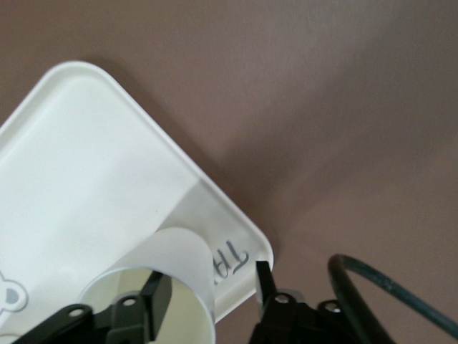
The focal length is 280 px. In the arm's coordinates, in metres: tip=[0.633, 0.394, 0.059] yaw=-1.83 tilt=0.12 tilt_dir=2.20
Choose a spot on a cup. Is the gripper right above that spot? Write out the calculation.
Cup: pixel (178, 261)
Going straight down, the gripper lands at: (212, 274)
Offset right in the image ≈ -0.017 m
Offset up in the image ≈ 0.013 m
Image right, in the arm's axes = (cos(yaw), sin(yaw)) = (cos(-1.83), sin(-1.83)) = (-0.256, -0.967)
Image up, in the arm's axes = (-sin(yaw), cos(yaw)) = (0.967, -0.256)
Move = offset right × image right + offset up × image up = -0.017 × (-0.256, -0.967) + 0.013 × (0.967, -0.256) = (0.017, 0.013) m
Target = tip + move = (0.633, 0.394) + (0.017, 0.013) = (0.650, 0.407) m
Length of the move = √(0.017² + 0.013²) = 0.021 m
Lined up (within 0.02 m)? 0.021 ≥ 0.02, so no
